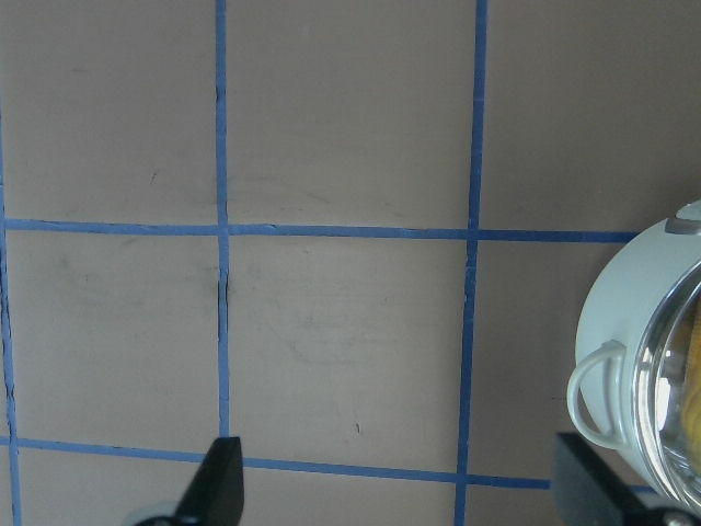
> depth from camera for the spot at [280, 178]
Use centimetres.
48.5cm
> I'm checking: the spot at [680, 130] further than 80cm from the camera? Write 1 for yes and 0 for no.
0
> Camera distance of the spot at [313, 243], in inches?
19.2in
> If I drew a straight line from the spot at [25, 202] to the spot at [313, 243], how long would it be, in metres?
0.304m
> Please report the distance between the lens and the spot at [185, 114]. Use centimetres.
48.9cm
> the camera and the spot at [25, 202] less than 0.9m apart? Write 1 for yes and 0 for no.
1
